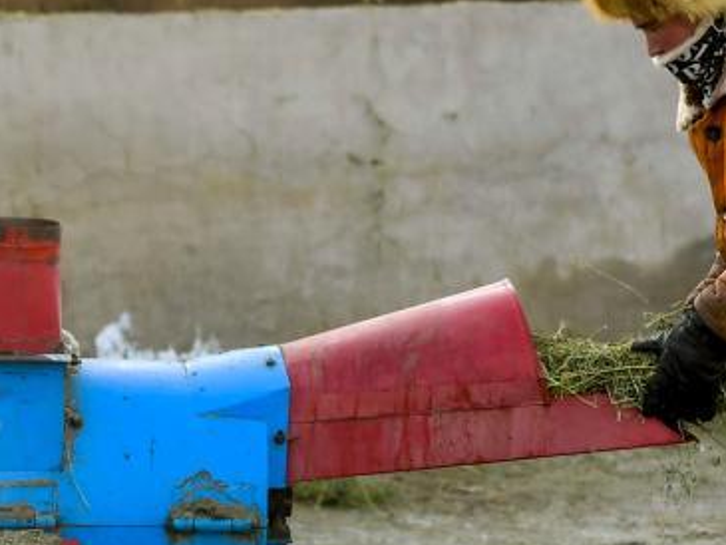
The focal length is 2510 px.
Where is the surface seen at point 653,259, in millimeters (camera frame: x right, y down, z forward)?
(1115, -49, 9611)

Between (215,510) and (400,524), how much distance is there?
11.1 ft

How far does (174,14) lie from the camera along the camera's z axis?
8.82 meters

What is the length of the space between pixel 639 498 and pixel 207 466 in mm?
3835

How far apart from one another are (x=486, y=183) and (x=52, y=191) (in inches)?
65.1

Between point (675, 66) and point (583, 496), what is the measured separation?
364cm

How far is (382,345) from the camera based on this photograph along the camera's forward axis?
4975 millimetres

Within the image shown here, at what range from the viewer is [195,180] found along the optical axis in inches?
348

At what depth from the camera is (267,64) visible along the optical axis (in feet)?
29.3

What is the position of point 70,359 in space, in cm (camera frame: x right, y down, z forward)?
(-56, 16, 486)

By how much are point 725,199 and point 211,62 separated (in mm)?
4013

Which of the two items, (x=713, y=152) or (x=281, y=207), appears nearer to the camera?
(x=713, y=152)

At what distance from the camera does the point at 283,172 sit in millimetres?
8966

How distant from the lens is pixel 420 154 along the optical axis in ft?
30.1

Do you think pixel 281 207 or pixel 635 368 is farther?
pixel 281 207

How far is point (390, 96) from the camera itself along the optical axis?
29.9ft

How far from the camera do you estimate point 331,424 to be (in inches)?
195

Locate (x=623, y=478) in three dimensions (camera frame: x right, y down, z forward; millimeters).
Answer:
(905, 716, 8710)

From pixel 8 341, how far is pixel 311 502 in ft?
11.8

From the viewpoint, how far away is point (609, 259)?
9.51 metres

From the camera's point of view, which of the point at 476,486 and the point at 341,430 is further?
the point at 476,486
